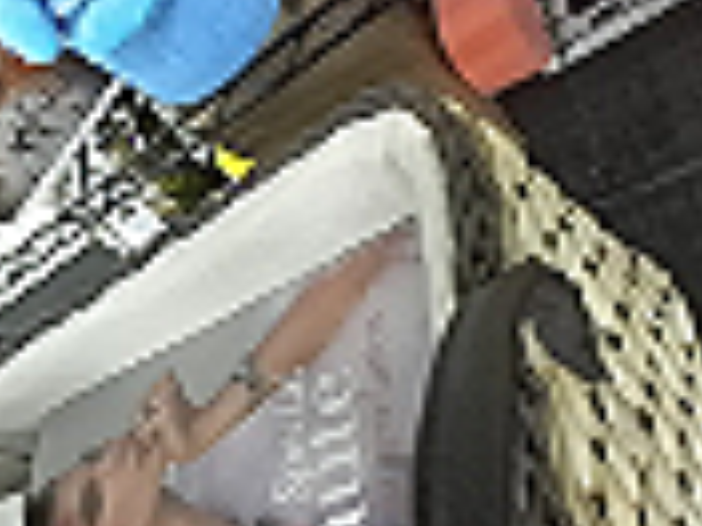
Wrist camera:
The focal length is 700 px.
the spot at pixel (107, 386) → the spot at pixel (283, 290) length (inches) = 5.0
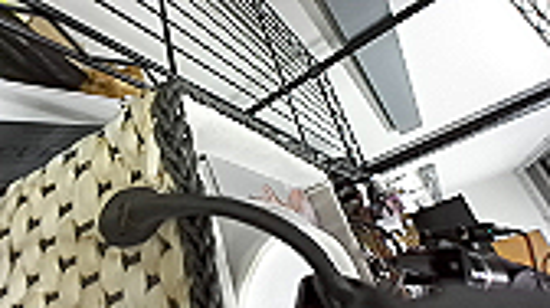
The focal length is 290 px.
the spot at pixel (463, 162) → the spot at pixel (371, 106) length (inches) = 76.8
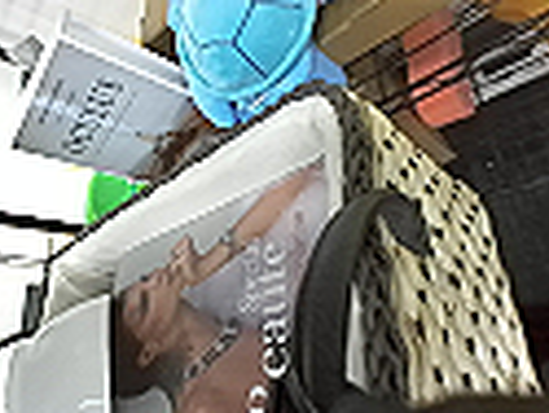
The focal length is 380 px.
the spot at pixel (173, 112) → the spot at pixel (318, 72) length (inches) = 7.1
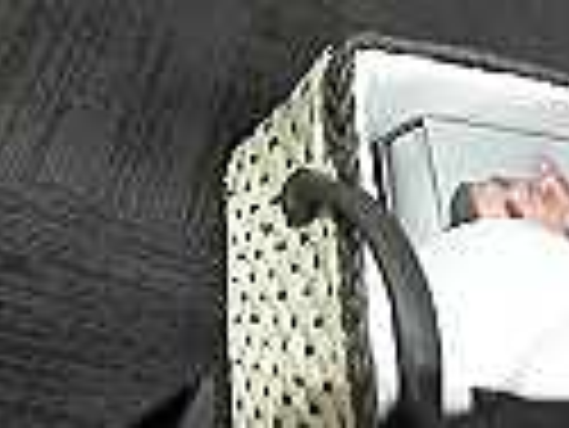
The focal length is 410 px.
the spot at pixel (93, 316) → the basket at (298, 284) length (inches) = 6.1
